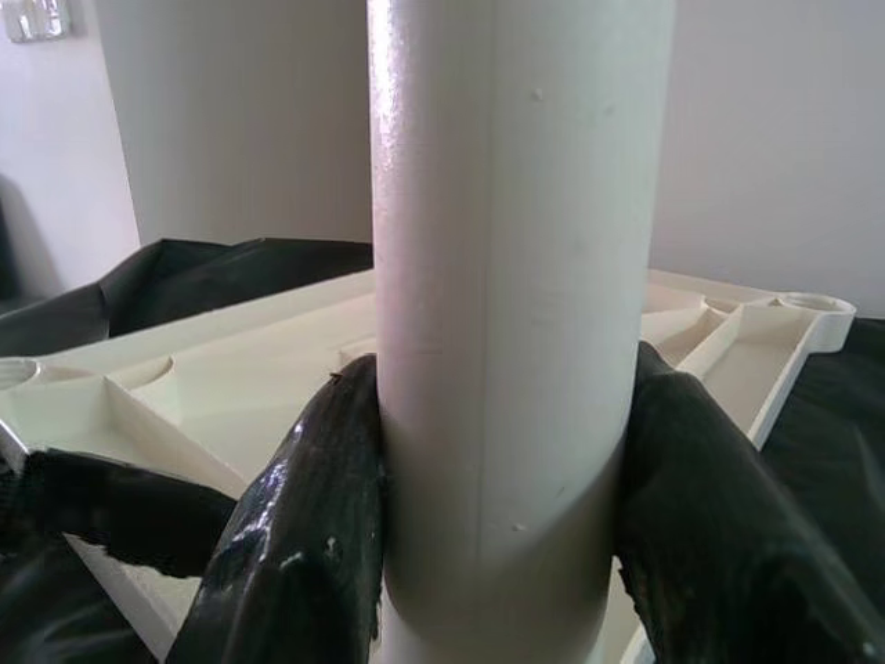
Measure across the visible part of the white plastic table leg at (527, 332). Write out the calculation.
Real span ≈ 3.2 cm
Endpoints: (379, 332), (638, 332)
Span in pixels = 638 - 379 = 259 px
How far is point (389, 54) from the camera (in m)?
0.06
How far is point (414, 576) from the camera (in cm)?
7.5
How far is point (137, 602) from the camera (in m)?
0.19
